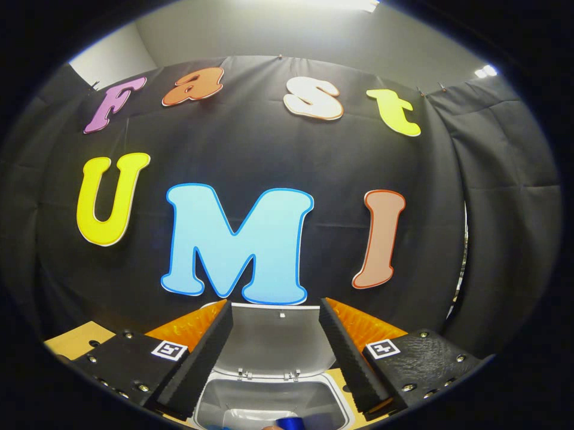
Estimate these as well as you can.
Point column 380, row 168: how much farther than point column 250, row 280, in centimeters?
8.4cm
Who is nearer to the camera, point column 326, row 81 or point column 230, row 276?
point column 230, row 276
Compute the depth of point column 415, row 279 in camera coordinates. Answer in centimeters.
46.8cm
Say the depth of point column 168, row 197. Answer in centimeters.
37.2cm
Looking at this photo, what's the depth of point column 280, row 128, in centimeters?
43.2cm
Now find how far point column 326, row 81 is from point column 250, row 280. Answer in centimeters.
72.1cm
